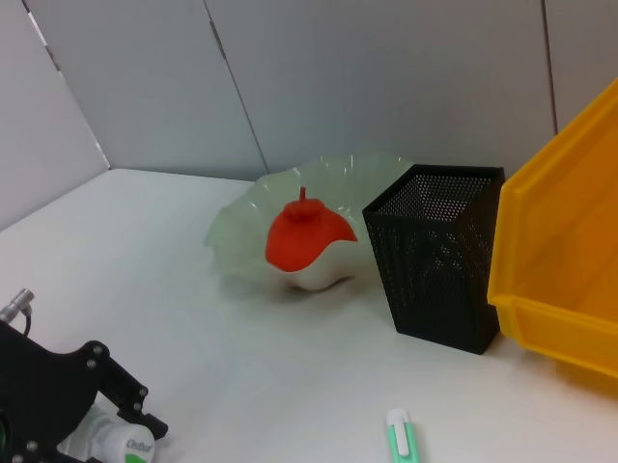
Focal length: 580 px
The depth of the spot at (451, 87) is 56.2 centimetres.
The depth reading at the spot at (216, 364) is 48.3 centimetres.
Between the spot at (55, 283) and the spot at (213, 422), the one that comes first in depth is the spot at (213, 422).
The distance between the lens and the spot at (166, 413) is 44.9 centimetres.
